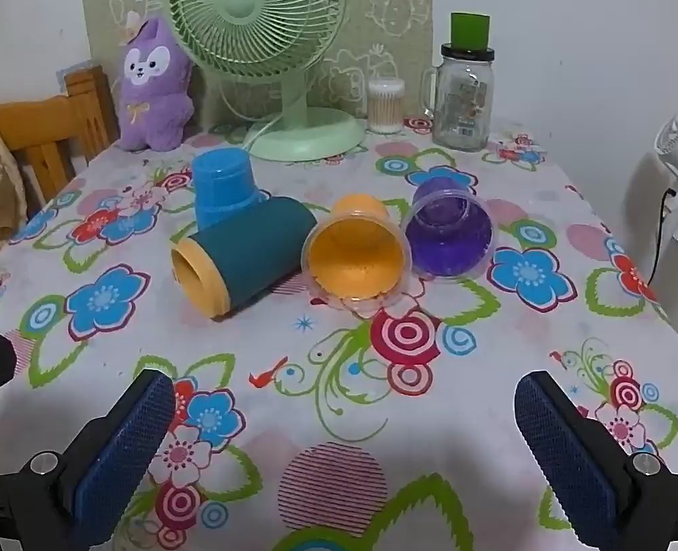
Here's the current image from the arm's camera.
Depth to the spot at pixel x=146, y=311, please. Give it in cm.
31.5 centimetres or so.
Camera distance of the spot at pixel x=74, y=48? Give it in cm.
56.3 centimetres, roughly.
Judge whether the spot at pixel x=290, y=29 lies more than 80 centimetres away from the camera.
Nope
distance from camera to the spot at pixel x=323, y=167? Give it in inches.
It's 19.7 inches away.
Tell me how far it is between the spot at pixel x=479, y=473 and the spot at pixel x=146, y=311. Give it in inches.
My estimate is 10.7 inches.
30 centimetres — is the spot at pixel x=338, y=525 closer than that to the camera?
Yep
